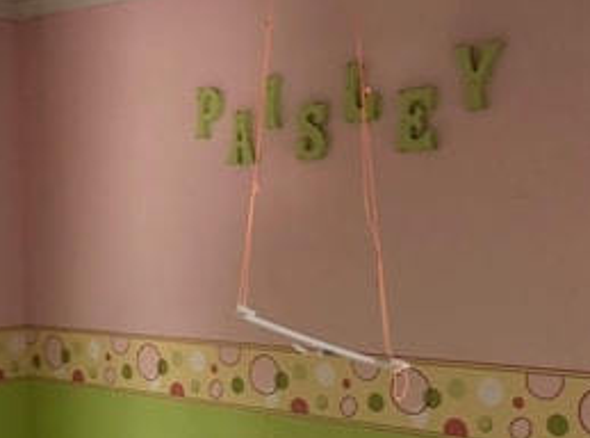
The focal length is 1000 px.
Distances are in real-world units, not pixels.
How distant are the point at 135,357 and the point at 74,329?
293 millimetres

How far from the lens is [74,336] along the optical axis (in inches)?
120

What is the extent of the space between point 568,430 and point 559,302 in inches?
10.5

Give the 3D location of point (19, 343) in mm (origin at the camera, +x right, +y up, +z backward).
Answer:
(-898, -401, -3162)

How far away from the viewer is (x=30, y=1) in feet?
10.3

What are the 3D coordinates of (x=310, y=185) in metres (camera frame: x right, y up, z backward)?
(0.04, 0.08, -2.51)

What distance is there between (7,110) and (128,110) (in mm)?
504

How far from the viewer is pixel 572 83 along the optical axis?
6.92 ft

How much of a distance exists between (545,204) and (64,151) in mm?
1563

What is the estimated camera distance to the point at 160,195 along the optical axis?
2.82 m

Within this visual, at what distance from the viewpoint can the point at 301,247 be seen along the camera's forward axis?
2522 mm

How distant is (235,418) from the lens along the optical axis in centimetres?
264

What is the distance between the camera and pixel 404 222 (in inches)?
92.1

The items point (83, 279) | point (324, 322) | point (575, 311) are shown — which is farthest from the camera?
point (83, 279)

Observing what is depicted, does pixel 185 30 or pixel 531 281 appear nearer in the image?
pixel 531 281

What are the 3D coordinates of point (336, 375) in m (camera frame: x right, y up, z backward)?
(0.10, -0.38, -2.45)

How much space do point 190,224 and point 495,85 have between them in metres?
0.94

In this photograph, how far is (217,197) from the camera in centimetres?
270

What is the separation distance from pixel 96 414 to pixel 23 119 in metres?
0.98

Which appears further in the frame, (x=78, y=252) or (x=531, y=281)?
(x=78, y=252)

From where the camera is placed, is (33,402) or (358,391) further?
(33,402)

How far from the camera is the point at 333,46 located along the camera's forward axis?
2.48 m

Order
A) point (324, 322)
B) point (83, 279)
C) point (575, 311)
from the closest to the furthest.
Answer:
1. point (575, 311)
2. point (324, 322)
3. point (83, 279)
